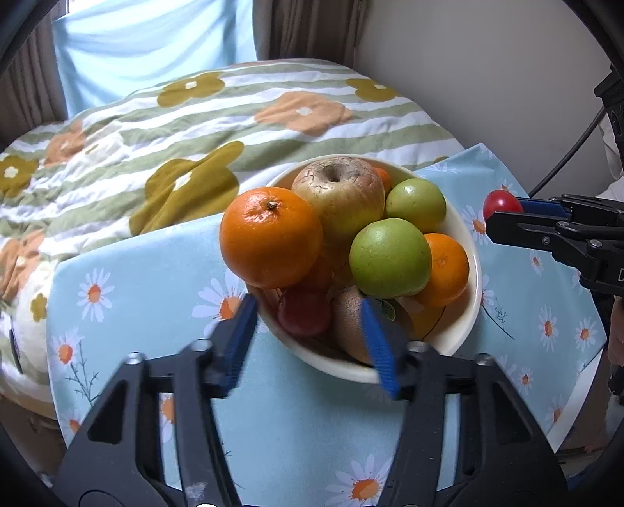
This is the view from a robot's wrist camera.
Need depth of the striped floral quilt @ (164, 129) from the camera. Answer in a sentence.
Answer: That's 562 mm.
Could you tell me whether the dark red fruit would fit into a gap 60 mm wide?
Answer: Yes
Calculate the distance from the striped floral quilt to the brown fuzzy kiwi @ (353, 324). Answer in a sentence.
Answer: I get 730 mm.
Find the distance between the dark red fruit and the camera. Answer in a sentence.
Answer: It's roughly 132 mm from the lens.
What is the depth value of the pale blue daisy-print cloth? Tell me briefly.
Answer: Around 152 mm.
